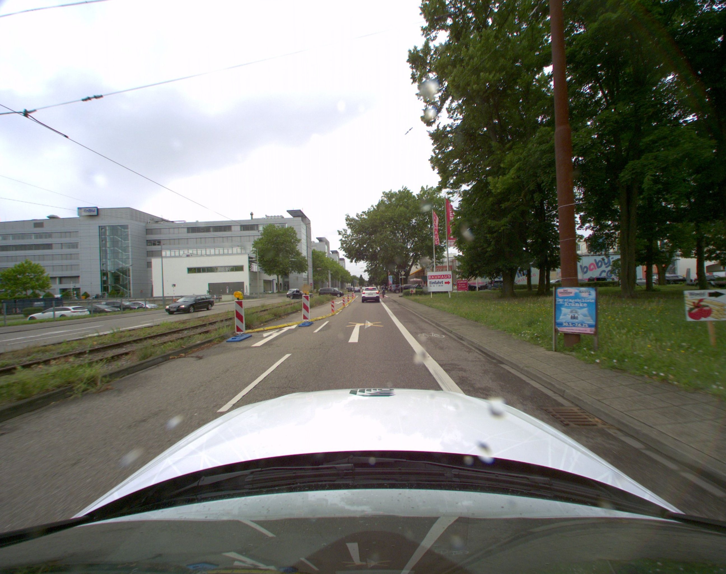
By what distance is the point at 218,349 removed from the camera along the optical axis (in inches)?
291

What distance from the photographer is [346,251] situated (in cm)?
5413

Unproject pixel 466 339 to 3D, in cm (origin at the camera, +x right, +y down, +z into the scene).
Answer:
(269, 145, 743)

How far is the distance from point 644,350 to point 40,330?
2597 cm

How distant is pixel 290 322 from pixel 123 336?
6.19 m

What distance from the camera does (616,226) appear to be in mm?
17013

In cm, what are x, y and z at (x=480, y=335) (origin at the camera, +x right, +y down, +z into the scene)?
(314, 138, 761)

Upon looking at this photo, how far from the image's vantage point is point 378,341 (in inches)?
298

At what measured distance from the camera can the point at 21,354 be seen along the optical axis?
780 cm

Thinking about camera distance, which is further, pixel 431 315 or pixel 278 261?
pixel 278 261

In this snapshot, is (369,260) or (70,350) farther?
(369,260)

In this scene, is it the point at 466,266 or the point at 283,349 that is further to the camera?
the point at 466,266

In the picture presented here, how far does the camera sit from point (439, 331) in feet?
29.9

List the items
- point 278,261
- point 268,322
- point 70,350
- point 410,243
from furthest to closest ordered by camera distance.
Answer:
1. point 278,261
2. point 410,243
3. point 268,322
4. point 70,350

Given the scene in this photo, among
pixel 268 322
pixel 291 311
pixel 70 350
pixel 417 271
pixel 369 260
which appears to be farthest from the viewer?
pixel 417 271

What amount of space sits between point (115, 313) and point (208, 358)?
2808 centimetres

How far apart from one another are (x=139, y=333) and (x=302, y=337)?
7.39 meters

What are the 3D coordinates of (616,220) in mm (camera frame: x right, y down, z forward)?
(15342, -3972, 16804)

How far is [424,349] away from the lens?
6.50 metres

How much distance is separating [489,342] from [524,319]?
194 centimetres

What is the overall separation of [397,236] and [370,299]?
1398 inches

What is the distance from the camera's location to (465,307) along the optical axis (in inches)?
539

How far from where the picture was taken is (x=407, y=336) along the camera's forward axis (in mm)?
8222
